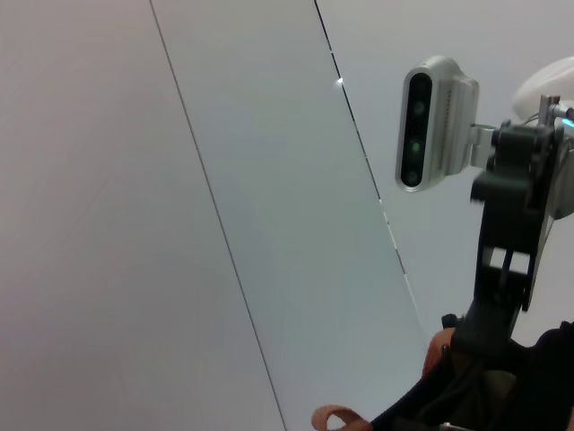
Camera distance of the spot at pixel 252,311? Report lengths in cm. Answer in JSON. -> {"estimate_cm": 60.8}
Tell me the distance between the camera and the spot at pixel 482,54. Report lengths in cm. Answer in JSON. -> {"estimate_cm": 74.1}
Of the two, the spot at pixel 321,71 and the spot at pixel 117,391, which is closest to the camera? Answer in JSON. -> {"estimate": "spot at pixel 117,391"}
